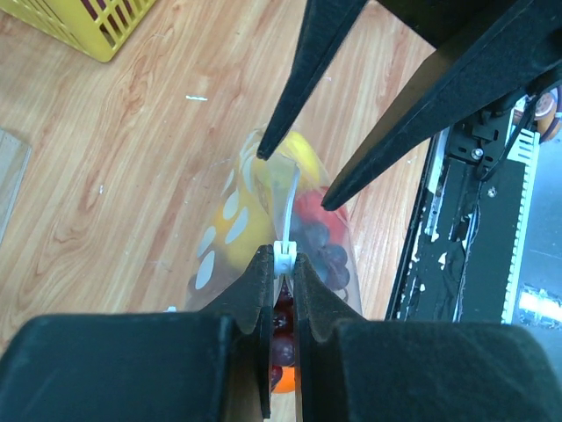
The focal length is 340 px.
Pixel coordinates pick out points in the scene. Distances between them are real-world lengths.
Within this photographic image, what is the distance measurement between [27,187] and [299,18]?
39.6 centimetres

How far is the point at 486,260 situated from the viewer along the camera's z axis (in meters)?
0.40

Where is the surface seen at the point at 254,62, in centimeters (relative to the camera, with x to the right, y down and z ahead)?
(-4.2, -19.5, 44.1)

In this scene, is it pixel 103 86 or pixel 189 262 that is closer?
pixel 189 262

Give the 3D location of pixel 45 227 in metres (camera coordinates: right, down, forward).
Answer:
(-0.268, 0.015, 0.377)

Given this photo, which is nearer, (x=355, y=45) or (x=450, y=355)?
(x=450, y=355)

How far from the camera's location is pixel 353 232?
0.40 m

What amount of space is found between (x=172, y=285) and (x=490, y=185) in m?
0.40

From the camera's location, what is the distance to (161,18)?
0.45 meters

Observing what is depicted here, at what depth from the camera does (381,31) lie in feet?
1.53

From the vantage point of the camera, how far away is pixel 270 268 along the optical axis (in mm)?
120

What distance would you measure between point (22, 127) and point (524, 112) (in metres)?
0.61

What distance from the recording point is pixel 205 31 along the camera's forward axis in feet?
1.46

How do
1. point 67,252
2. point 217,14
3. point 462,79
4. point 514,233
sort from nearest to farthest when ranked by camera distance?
point 462,79
point 67,252
point 514,233
point 217,14

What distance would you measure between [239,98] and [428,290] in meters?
0.32

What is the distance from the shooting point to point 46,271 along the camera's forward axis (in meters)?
0.37

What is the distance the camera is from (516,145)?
1.445 ft

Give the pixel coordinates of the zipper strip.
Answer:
(286, 197)
